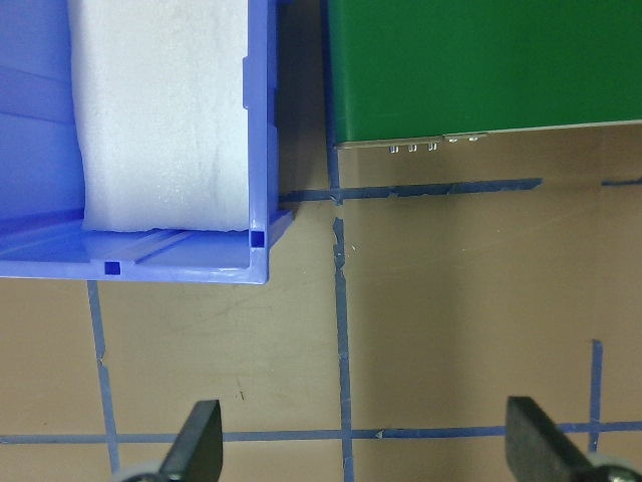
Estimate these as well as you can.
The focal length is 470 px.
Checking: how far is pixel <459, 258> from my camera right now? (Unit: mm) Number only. 431
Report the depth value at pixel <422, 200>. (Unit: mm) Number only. 424
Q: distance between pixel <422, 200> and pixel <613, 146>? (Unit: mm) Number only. 173
